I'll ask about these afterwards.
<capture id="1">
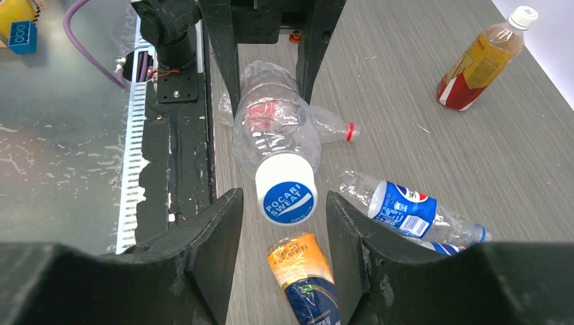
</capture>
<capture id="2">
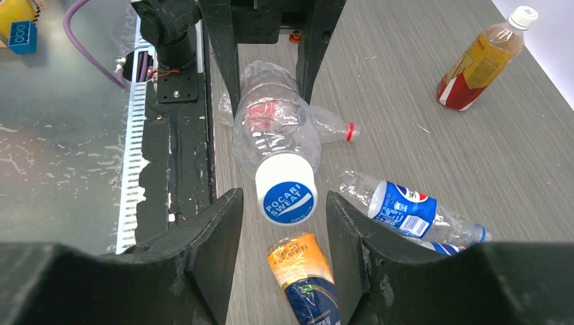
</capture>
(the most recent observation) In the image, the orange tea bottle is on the right.
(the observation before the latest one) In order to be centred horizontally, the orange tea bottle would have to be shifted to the left.
